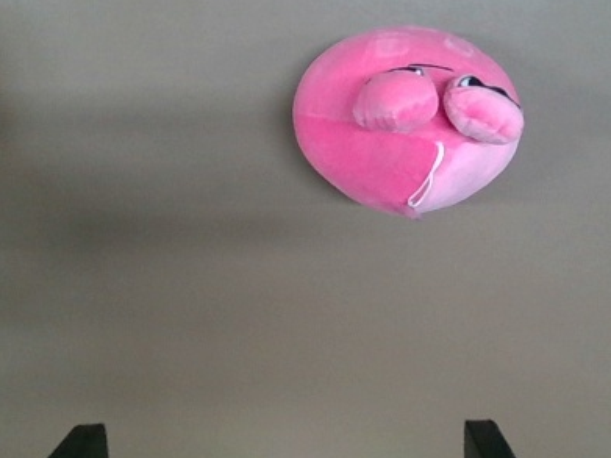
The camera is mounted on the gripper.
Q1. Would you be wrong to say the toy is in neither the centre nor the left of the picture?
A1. No

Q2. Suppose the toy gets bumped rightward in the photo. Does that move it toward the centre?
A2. No

